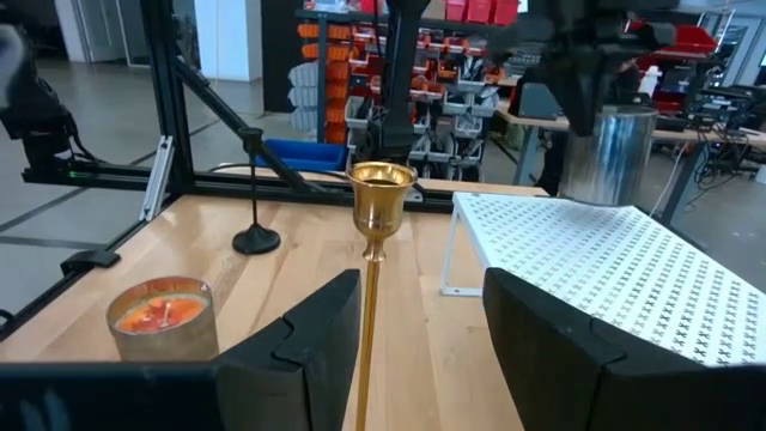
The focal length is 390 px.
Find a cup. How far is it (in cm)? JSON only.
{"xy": [608, 152], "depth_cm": 36.5}
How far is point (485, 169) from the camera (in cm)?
337.2
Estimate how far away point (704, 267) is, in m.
0.34
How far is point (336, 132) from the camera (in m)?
2.72
